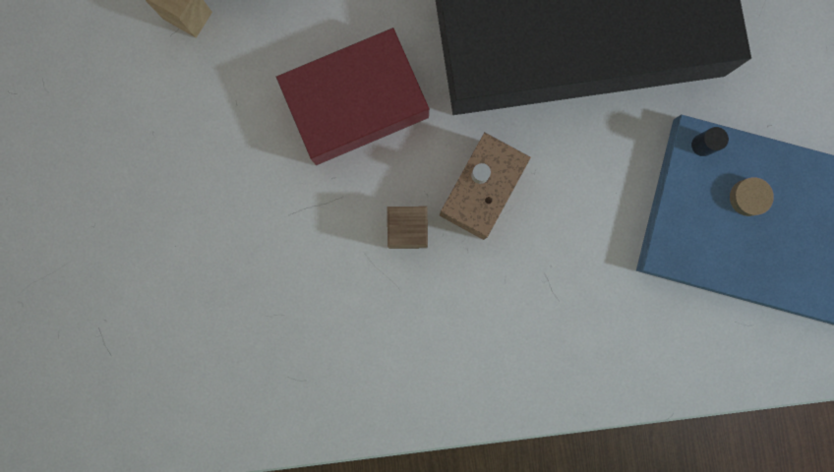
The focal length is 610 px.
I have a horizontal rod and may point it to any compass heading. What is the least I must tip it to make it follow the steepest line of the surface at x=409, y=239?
around 2 deg
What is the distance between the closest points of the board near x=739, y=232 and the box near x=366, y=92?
around 17 centimetres
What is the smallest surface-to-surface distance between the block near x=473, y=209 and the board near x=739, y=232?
around 10 centimetres
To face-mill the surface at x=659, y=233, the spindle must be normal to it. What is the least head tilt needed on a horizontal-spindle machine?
around 90 deg
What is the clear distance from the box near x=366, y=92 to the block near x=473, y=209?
around 4 centimetres
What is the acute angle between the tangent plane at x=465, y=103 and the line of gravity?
around 1 deg
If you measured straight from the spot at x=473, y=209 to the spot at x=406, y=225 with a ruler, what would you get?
around 5 centimetres
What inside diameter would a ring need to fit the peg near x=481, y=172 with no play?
around 1 centimetre
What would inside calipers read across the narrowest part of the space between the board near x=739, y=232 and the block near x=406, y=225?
around 15 centimetres
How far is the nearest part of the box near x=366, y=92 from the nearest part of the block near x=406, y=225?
around 5 centimetres
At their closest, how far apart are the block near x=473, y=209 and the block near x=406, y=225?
around 1 centimetre
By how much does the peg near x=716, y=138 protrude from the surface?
around 2 centimetres
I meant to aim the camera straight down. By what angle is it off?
around 4 deg
